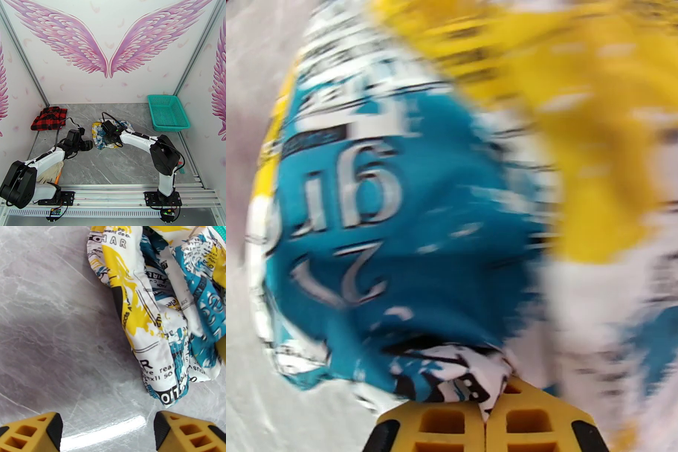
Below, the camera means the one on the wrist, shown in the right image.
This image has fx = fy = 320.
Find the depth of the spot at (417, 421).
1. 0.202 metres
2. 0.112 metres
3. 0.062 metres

3.

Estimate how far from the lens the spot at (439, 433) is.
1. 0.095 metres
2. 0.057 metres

2.

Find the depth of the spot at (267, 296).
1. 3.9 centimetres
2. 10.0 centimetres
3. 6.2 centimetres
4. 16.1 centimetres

2.

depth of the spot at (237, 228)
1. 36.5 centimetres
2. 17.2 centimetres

2.

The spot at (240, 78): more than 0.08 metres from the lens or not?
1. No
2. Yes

2.

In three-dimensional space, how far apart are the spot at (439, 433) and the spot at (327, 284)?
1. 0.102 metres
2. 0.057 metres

2.

